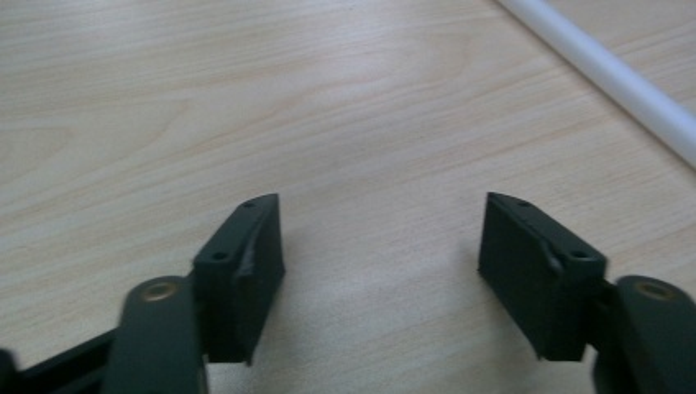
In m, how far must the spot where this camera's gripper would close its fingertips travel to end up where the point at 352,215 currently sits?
0.011

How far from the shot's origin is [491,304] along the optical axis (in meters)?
0.106

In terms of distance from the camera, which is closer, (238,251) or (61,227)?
(238,251)

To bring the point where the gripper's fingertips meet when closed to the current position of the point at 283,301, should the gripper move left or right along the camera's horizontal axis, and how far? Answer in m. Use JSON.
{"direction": "left", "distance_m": 0.029}

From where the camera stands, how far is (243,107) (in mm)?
144

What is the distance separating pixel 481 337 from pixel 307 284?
0.173 feet

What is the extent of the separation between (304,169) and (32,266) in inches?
3.57

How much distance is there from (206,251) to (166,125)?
9.2 centimetres

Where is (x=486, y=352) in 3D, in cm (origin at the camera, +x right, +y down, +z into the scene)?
(3.9, 4.3, 9.9)

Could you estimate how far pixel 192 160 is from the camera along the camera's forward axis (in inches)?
5.16

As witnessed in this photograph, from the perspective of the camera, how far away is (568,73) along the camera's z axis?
6.17 inches

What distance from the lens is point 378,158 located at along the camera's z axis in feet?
0.434

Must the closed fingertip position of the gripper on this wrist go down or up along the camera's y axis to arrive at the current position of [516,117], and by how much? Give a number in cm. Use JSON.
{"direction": "up", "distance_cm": 4.0}

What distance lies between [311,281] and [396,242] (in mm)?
30

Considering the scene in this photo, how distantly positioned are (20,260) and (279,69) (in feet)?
0.375

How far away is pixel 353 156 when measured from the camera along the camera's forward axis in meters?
0.132

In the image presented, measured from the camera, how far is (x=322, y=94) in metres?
0.148

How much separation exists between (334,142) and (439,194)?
0.044 m

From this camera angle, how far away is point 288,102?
14.6cm

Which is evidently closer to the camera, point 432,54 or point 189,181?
point 189,181

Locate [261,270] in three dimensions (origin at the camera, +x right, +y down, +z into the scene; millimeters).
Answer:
(-19, 16, 78)

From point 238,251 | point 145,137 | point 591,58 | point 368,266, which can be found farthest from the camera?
point 591,58

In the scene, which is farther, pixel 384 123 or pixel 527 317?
pixel 384 123

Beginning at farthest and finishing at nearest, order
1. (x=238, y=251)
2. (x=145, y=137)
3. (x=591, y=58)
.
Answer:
1. (x=591, y=58)
2. (x=145, y=137)
3. (x=238, y=251)

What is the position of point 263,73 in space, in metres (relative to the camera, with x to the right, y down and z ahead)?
(-0.037, -0.054, 0.154)

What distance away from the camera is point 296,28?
0.558 ft

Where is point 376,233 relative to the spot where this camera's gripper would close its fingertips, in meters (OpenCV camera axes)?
(0.000, 0.005, 0.003)
